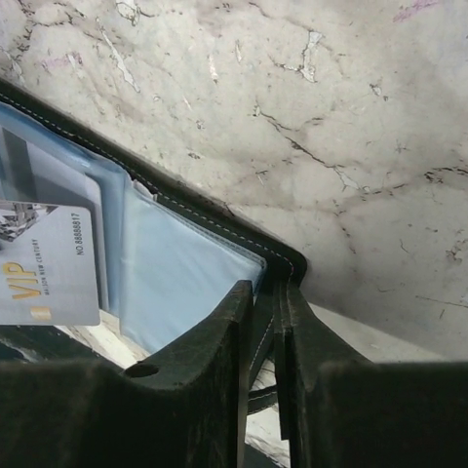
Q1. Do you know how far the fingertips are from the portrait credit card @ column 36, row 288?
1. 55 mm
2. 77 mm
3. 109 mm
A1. 3

